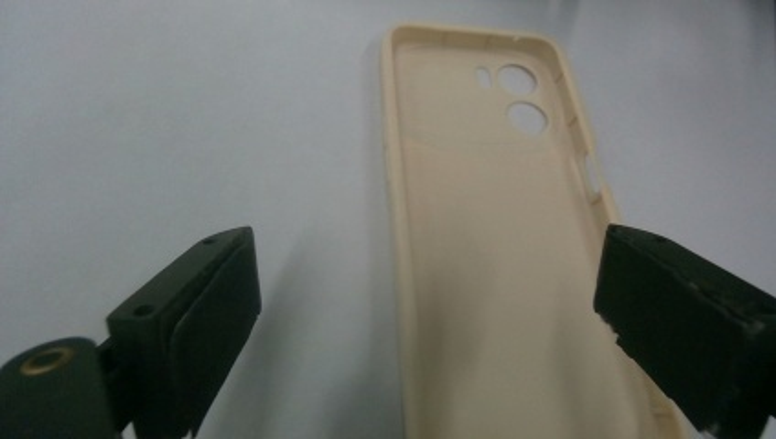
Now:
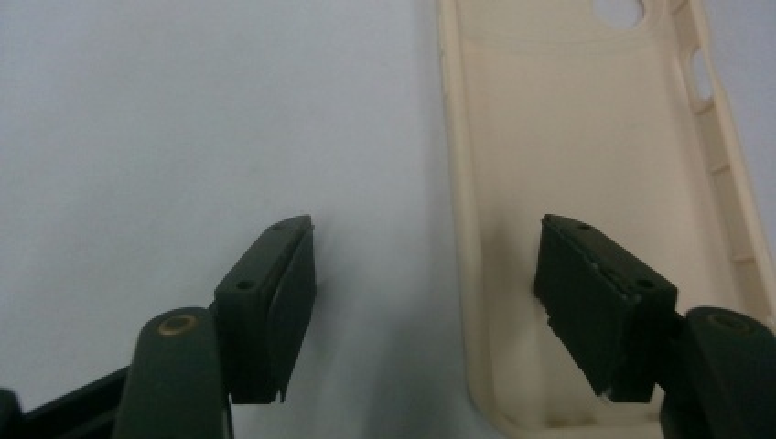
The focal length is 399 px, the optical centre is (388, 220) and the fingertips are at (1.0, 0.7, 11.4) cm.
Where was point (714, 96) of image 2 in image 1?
[601, 190]
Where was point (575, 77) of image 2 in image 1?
[495, 171]
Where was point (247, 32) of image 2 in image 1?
[217, 120]
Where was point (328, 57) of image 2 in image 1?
[288, 146]
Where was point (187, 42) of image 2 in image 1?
[159, 125]
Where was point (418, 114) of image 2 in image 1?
[364, 198]
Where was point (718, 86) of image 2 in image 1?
[603, 183]
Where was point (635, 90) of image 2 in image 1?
[543, 184]
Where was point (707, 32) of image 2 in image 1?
[592, 140]
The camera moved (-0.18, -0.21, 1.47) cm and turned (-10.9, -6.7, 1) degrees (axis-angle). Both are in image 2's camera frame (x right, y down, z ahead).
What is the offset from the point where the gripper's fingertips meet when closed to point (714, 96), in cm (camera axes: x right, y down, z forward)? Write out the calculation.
Match in image 1: (601, 190)
Lens distortion: small
With the camera's turn undone = (601, 190) rotated by (10.9, 6.7, -1) degrees = (673, 101)
Parallax in x = 673 - 714 = -41 px
Pixels from centre = 673 - 388 = 285 px
Depth = (focal length * move right - pixels from centre * move ahead) / parallax = (399 * (-0.18) - 285 * 1.47) / (-41) = (-71.82 - 418.95) / (-41) = -490.77 / (-41) = 12.0 cm
Right of the camera = (x - centre x) * depth / focal length = (714 - 388) * 12.0 / 399 = 9.8 cm
Down from the camera = (y - centre y) * depth / focal length = (96 - 220) * 12.0 / 399 = -3.7 cm
From the fingertips = (right, down, depth) - fingertips = (9.8, -3.7, 12.0) - (1.0, 0.7, 11.4) = (8.8, -4.4, 0.6) cm
Between the fingers? no
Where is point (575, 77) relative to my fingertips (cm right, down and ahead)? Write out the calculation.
Match in image 1: (495, 171)
Lens distortion: small
With the camera's turn undone = (495, 171) rotated by (10.9, 6.7, -1) degrees = (551, 85)
Parallax in x = 551 - 575 = -24 px
Pixels from centre = 551 - 388 = 163 px
Depth = (focal length * move right - pixels from centre * move ahead) / parallax = (399 * (-0.18) - 163 * 1.47) / (-24) = (-71.82 - 239.61) / (-24) = -311.43 / (-24) = 13.0 cm
Right of the camera = (x - centre x) * depth / focal length = (575 - 388) * 13.0 / 399 = 6.1 cm
Down from the camera = (y - centre y) * depth / focal length = (77 - 220) * 13.0 / 399 = -4.7 cm
From the fingertips = (right, down, depth) - fingertips = (6.1, -4.7, 13.0) - (1.0, 0.7, 11.4) = (5.1, -5.4, 1.6) cm
Between the fingers? no
